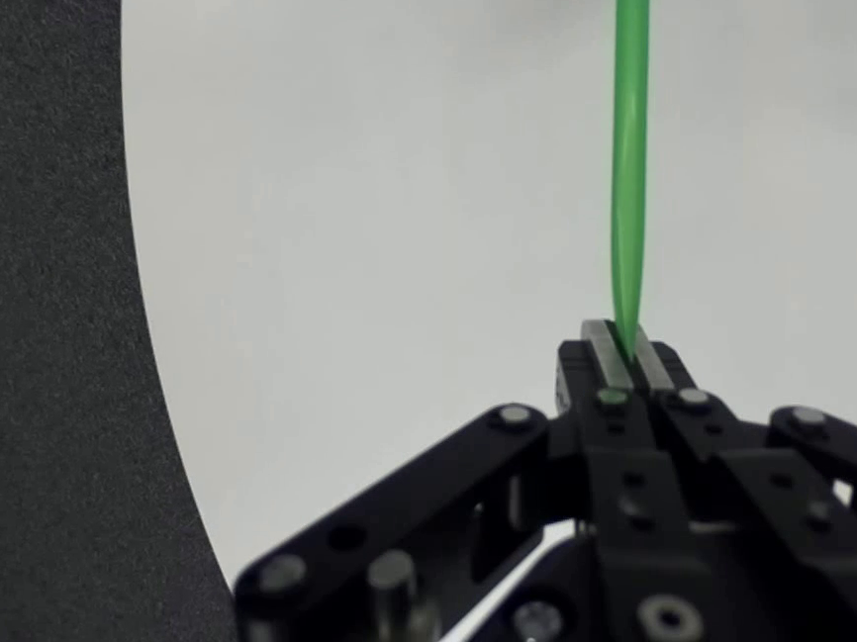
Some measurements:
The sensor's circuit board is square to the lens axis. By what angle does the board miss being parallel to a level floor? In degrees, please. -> around 33 degrees
